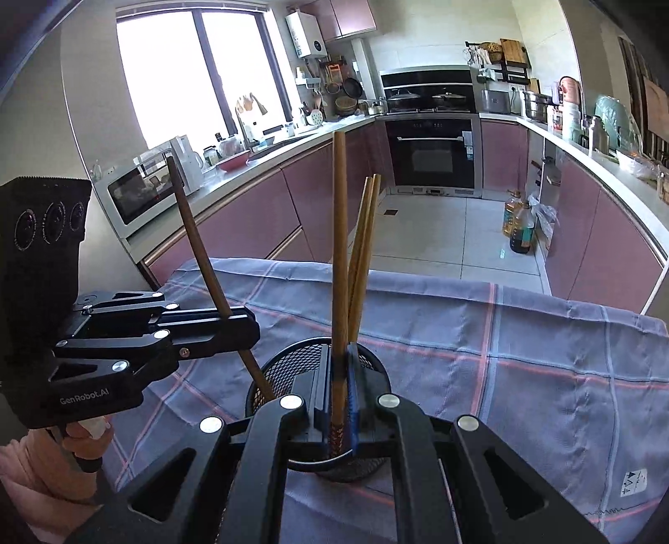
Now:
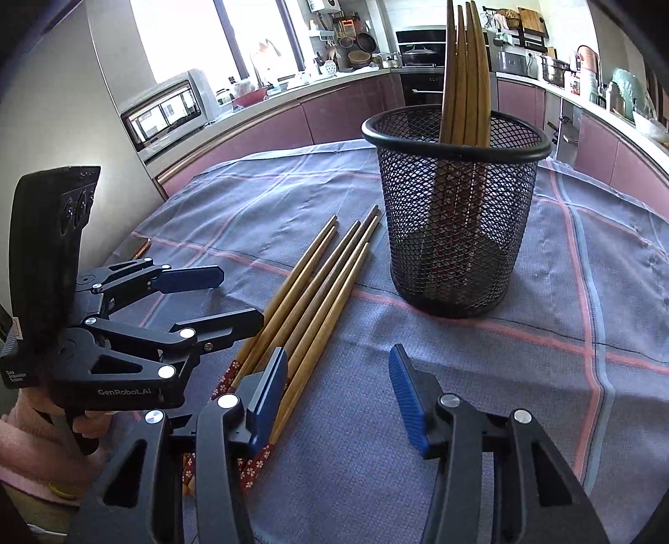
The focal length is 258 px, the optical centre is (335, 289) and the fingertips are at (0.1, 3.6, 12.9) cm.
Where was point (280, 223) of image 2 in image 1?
[234, 370]
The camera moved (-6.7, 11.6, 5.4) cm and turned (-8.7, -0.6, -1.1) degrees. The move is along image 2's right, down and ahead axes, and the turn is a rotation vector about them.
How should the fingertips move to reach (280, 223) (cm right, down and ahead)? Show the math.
Match in image 1: (234, 370)
Lens distortion: too large to triangulate
Depth: about 24.0 cm
Right of the camera: about -5.3 cm
Down from the camera: about -6.4 cm
From the fingertips = (right, down, depth) - fingertips = (-5.3, -6.4, 24.0) - (0.1, 3.6, 12.9) = (-5.4, -10.0, 11.1) cm
Would the fingertips close on that exact spot? no
